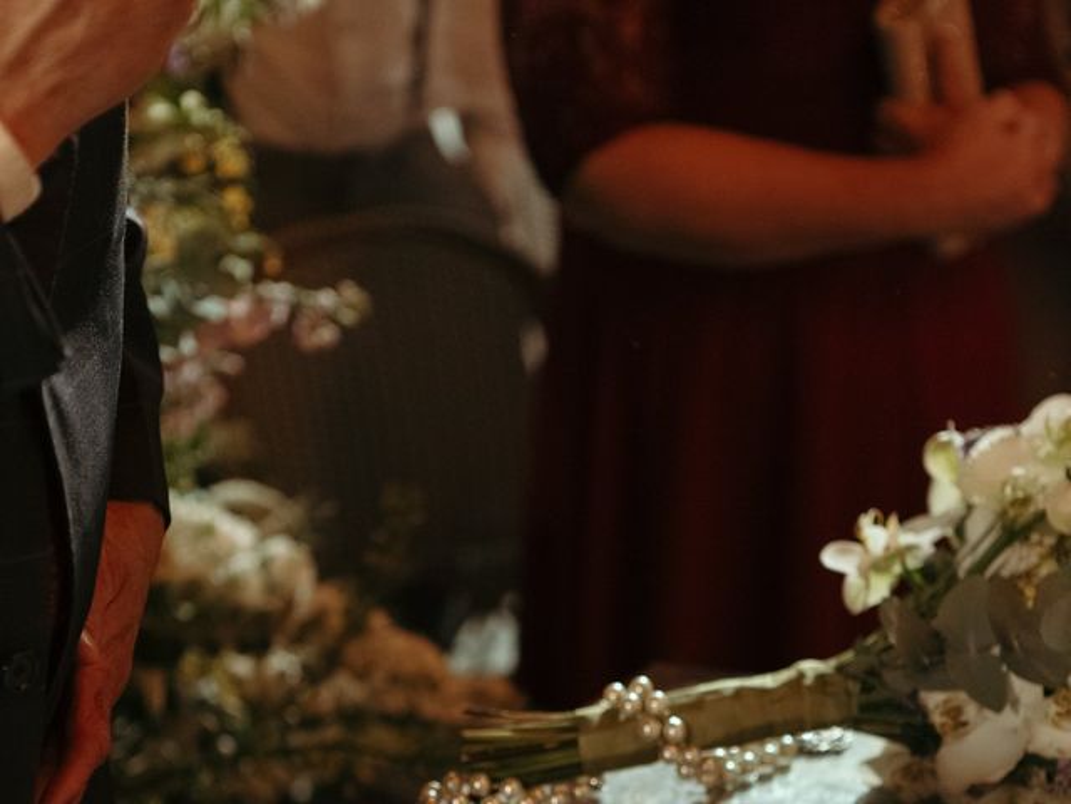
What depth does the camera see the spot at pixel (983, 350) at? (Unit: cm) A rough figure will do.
271 cm.

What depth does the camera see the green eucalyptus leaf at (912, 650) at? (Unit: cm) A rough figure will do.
183 cm.

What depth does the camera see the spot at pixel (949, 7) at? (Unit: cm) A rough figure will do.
259 cm.

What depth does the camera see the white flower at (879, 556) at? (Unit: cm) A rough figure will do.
189 cm.

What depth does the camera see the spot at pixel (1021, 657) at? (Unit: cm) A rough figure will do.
179 cm.

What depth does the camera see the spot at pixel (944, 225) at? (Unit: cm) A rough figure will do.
258 cm.

